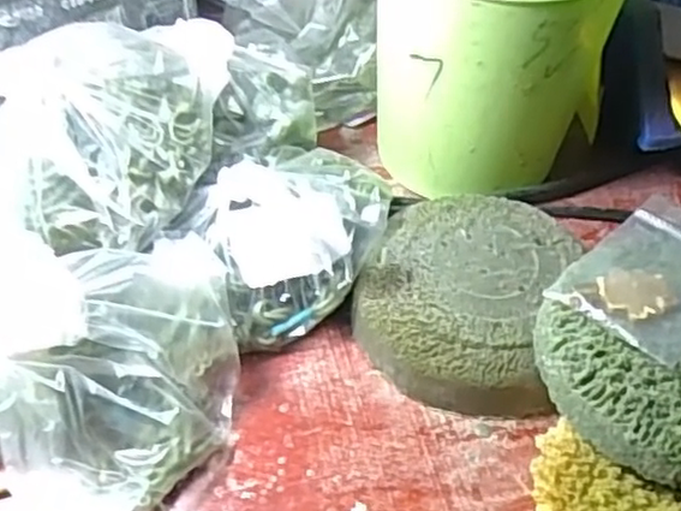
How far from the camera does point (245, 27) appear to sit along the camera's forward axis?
46.4cm

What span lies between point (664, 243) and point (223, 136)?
0.195m

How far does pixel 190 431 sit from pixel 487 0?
20.7cm

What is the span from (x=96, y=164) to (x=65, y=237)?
32mm

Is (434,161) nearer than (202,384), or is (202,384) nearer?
(202,384)

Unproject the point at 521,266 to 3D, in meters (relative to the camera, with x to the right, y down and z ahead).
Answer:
(0.076, 0.005, 0.325)

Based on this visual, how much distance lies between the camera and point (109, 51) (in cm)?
32.0

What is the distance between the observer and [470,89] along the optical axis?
34.7 centimetres

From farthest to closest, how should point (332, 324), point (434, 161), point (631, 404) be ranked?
point (434, 161)
point (332, 324)
point (631, 404)

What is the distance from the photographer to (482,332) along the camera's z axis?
0.302m

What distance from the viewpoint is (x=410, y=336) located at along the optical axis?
12.11 inches

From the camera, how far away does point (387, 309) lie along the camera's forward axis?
31.4 centimetres

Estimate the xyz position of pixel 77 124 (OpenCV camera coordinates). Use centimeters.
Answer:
(-10.4, -5.1, 30.3)

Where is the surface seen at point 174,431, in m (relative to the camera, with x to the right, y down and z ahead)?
(-0.064, 0.068, 0.289)

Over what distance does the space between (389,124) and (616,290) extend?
0.170 metres

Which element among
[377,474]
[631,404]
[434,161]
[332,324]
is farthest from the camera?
[434,161]

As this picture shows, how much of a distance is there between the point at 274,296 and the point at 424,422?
8.2 cm

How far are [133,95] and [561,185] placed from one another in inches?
8.76

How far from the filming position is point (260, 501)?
0.934ft

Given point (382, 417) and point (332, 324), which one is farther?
point (332, 324)

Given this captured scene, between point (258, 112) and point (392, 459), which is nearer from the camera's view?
point (392, 459)

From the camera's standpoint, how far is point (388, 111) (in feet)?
1.318

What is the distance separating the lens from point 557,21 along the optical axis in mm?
321
